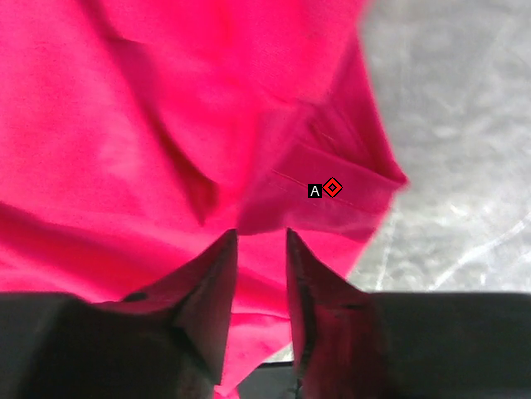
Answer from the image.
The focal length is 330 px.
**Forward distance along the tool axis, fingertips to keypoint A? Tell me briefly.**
Looks like 1.1 cm.

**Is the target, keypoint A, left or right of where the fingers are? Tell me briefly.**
That's right.

